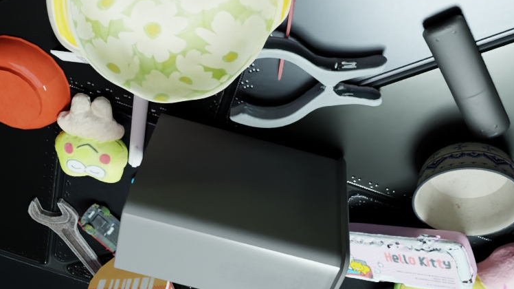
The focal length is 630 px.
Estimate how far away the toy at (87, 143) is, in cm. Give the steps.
Opposite edges: (100, 96), (100, 181)
True size ~ 10.2 cm
Size in pixels = 181 - 96 = 85 px
Depth = focal length * true size / size in pixels = 630 * 10.2 / 85 = 75.6 cm
